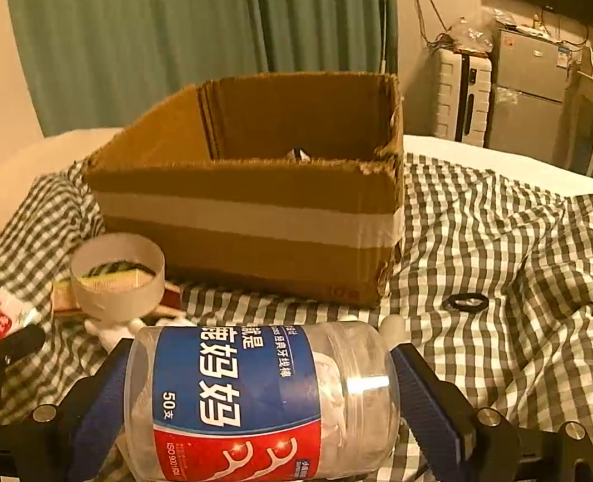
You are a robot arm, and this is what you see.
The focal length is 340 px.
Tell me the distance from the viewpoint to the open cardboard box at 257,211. approx. 24.0 cm
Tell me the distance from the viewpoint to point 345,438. approx. 9.3 cm
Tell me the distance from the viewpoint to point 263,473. approx. 8.9 cm
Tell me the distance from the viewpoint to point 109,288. approx. 24.9 cm
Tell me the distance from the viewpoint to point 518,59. approx. 119.0 cm
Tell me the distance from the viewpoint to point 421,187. approx. 41.7 cm
